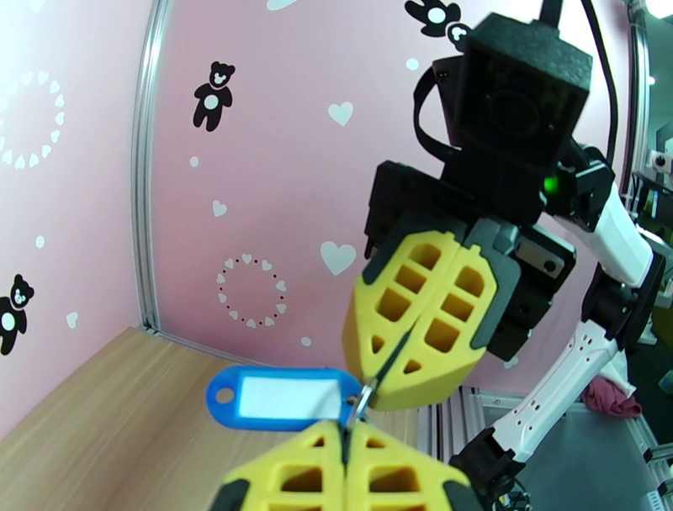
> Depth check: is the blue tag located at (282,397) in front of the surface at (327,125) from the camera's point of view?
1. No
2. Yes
2
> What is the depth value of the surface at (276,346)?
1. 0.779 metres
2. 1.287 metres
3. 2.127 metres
1
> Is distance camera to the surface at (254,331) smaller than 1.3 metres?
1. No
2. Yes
2
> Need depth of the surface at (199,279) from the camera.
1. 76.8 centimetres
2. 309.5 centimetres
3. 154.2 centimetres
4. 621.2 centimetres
1
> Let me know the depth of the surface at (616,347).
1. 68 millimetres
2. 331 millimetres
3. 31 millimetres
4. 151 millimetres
2
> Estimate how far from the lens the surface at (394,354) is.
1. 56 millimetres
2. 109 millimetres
2
